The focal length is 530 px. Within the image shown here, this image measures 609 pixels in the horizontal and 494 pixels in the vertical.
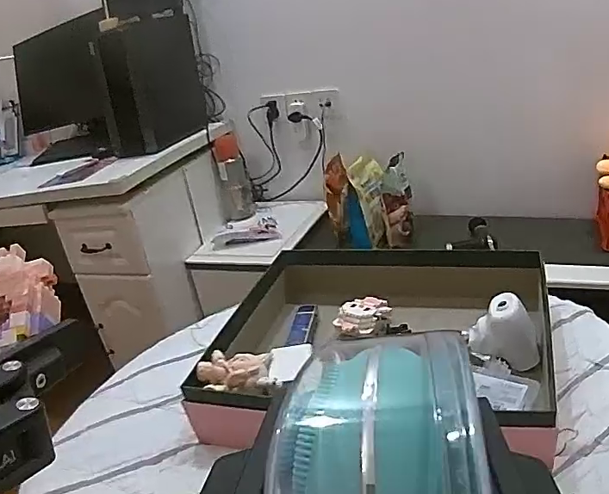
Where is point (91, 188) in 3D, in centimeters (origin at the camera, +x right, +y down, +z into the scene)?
(-54.1, -15.3, 126.7)

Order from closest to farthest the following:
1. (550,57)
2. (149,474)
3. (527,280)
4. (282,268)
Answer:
(149,474), (527,280), (282,268), (550,57)

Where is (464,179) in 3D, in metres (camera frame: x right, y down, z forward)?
(0.451, -0.196, 1.458)

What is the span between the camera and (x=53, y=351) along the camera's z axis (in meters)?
0.172

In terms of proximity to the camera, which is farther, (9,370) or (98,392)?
(98,392)

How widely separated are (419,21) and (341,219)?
58.1 cm

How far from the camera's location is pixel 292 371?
441 mm

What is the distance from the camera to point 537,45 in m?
1.223

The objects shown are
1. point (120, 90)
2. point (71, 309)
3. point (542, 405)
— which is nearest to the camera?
point (542, 405)

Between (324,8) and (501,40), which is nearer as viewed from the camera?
(501,40)

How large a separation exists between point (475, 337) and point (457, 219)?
3.580 feet

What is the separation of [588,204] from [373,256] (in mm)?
1074

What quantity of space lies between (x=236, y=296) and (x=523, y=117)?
0.921 meters

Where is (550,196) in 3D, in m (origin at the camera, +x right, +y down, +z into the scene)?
(0.687, -0.150, 1.380)

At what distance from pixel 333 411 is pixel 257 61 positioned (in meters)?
1.576

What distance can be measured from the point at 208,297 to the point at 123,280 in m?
0.252

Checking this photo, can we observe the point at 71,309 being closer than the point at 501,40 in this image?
No

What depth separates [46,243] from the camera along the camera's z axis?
2287 mm

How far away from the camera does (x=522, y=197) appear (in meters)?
1.411

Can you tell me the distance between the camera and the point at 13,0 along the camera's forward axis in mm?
1810

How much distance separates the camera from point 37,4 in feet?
5.807

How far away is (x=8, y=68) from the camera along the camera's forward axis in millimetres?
1974

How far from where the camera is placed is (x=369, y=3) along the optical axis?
1.342m
